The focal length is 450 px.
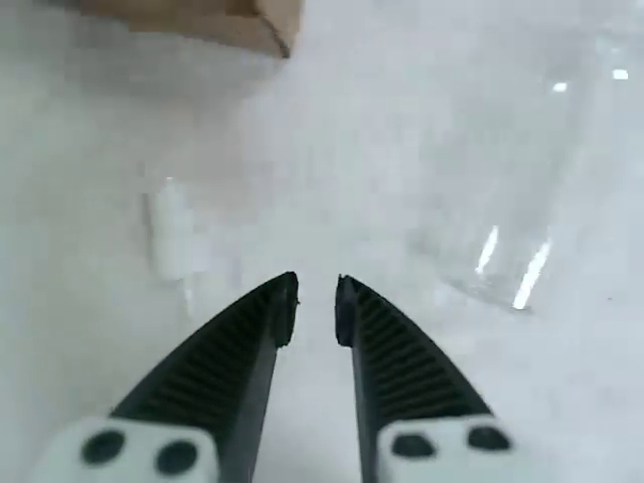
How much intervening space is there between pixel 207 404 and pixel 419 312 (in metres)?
0.126

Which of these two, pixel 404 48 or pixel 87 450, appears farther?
pixel 404 48

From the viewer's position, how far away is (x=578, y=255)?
0.188m

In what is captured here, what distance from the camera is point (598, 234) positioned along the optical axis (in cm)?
18.7

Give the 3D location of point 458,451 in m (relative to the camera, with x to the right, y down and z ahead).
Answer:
(0.021, 0.034, 0.074)

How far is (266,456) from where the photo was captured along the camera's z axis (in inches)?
8.43

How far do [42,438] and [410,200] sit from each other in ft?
0.679

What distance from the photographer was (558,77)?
17.8cm

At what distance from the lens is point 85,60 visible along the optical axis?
19.0 centimetres

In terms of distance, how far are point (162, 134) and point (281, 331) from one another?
11.4cm

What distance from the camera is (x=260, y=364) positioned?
0.104 meters

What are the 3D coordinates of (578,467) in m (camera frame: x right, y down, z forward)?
(0.111, 0.102, 0.204)

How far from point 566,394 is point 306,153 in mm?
154

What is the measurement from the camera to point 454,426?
0.265 feet

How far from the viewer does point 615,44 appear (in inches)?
6.86

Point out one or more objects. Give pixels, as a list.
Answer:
- clear plastic bottle (528, 201)

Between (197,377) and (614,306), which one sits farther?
(614,306)
